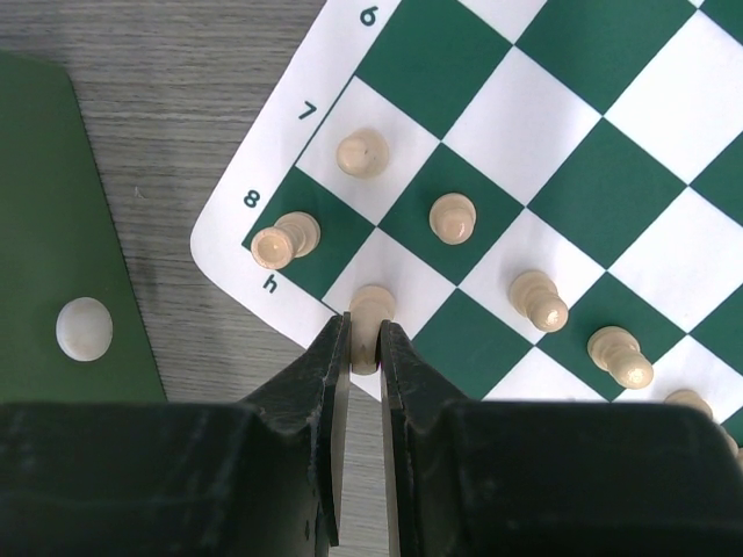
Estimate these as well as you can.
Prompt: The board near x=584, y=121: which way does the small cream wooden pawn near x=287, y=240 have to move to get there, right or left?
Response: Right.

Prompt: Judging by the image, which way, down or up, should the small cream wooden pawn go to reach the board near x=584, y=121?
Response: Up.

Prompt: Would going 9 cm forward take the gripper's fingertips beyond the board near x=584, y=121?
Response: Yes.

